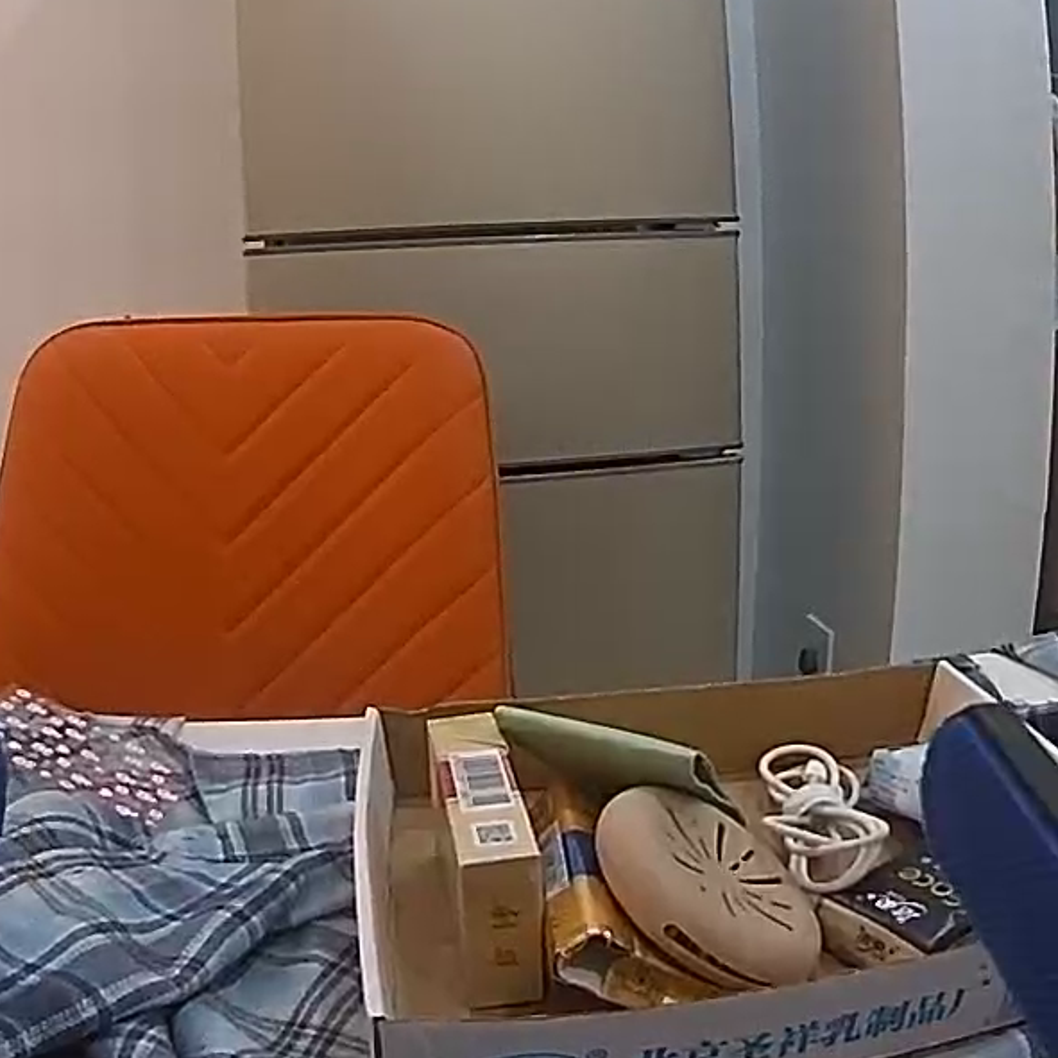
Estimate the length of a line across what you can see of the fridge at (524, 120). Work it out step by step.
True size: about 50.4 cm
Opposite edges: (244, 132), (728, 112)
Apparent size = sqrt((728 - 244)^2 + (132 - 112)^2) = 484 px
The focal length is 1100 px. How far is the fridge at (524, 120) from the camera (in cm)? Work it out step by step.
Distance = focal length * true size / apparent size = 1100 * 50.4 / 484 = 114.5 cm
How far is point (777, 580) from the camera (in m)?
1.654
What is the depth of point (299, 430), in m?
0.706
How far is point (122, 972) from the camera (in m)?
0.258
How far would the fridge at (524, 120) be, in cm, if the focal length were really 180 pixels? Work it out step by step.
Distance = focal length * true size / apparent size = 180 * 50.4 / 484 = 18.7 cm
